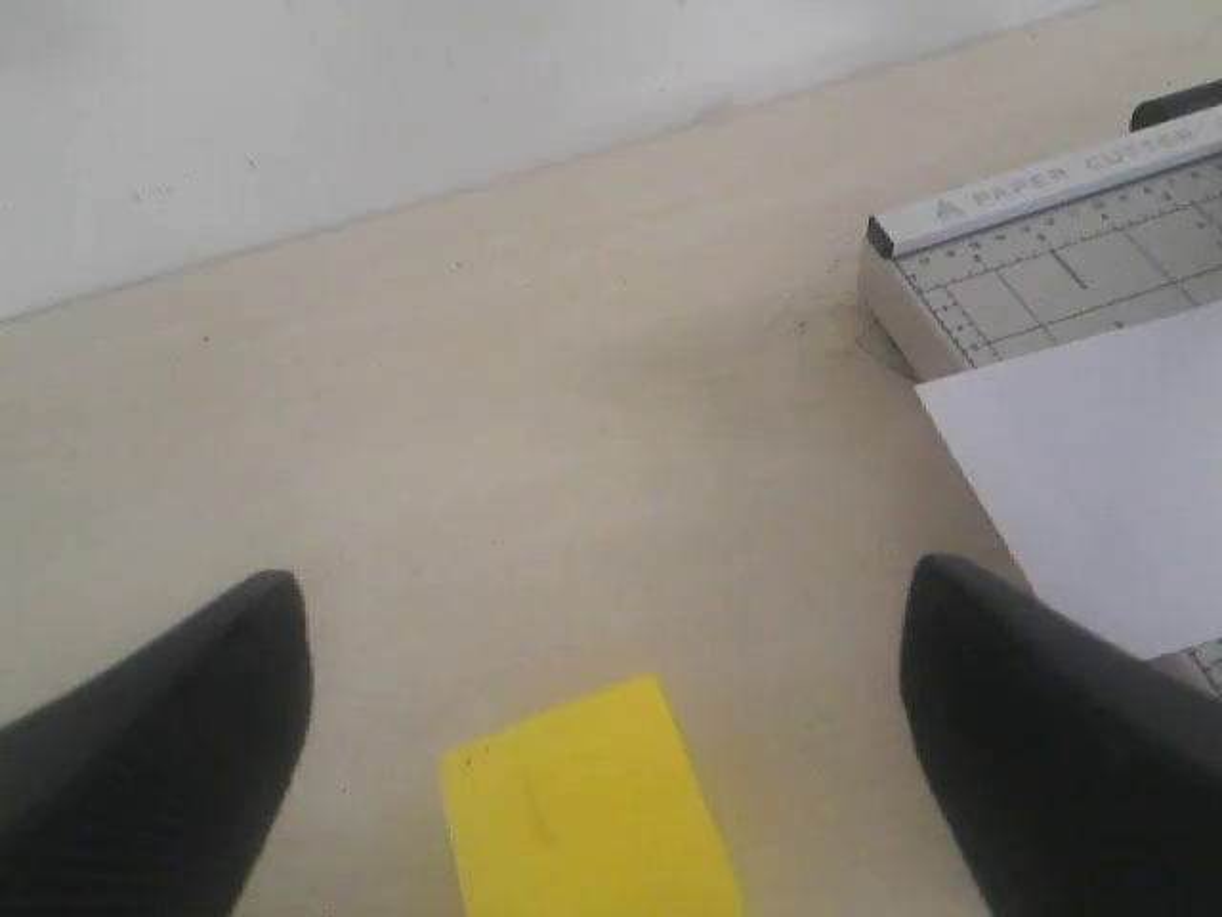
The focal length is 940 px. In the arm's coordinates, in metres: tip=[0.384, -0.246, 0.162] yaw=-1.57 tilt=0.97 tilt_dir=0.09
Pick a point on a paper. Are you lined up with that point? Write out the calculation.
Paper: at (1083, 444)
Where the gripper would land, going straight down: (677, 850)
Gap right in the picture ≈ 0.128 m
Gap up in the picture ≈ 0.119 m
Picture right, in the arm's axes = (cos(yaw), sin(yaw)) = (cos(-1.57), sin(-1.57)) = (0.001, -1.000)
Picture up, in the arm's axes = (-sin(yaw), cos(yaw)) = (1.000, 0.001)
Move = gap right · picture right + gap up · picture up = 0.128 · (0.001, -1.000) + 0.119 · (1.000, 0.001) = (0.119, -0.128) m
New position = tip + move = (0.384, -0.246) + (0.119, -0.128) = (0.503, -0.374) m
Distance to move = √(0.119² + (-0.128)²) = 0.175 m
Lined up (within 0.02 m)? 0.175 ≥ 0.02, so no
